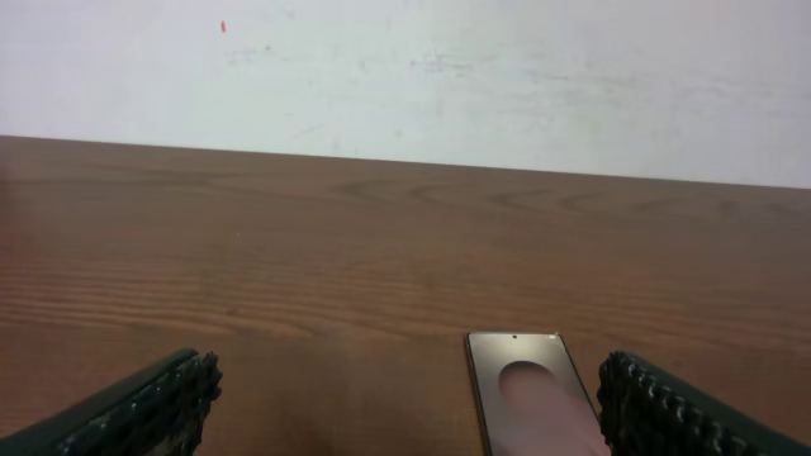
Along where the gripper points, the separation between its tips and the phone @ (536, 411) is 122 millimetres.
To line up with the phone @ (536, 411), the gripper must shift right.
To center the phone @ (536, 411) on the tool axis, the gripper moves 86 millimetres to the right and 158 millimetres down.
